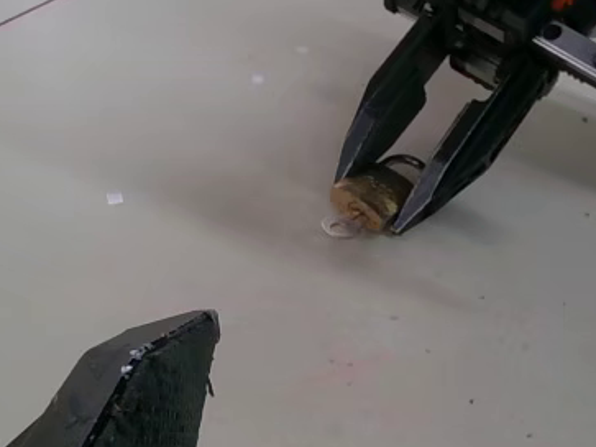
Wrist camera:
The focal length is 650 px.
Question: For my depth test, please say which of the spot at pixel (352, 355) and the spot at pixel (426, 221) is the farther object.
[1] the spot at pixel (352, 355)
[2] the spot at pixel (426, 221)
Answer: 2

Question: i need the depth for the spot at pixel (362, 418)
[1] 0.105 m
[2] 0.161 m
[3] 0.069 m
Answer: 2

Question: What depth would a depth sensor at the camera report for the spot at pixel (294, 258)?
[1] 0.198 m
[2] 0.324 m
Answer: 1

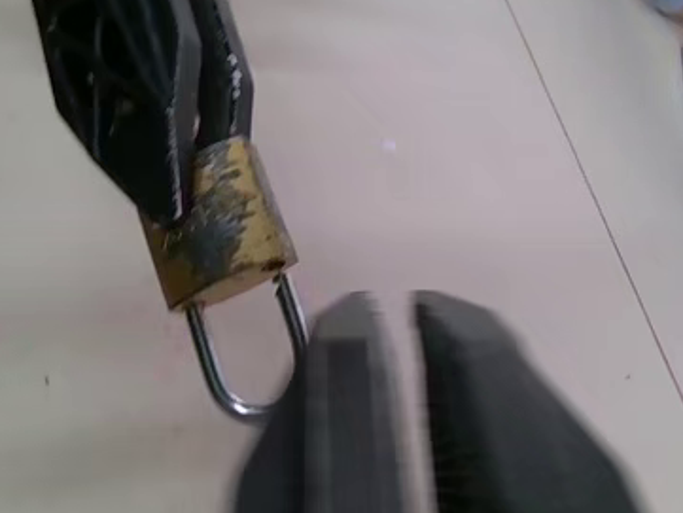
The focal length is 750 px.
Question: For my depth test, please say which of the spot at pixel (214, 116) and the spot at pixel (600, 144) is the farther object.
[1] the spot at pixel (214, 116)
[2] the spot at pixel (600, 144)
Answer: 2

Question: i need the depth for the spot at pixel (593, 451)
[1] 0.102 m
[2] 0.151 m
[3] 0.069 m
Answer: 3

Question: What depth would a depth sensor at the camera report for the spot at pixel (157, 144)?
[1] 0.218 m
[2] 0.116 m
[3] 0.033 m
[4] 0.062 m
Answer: 2

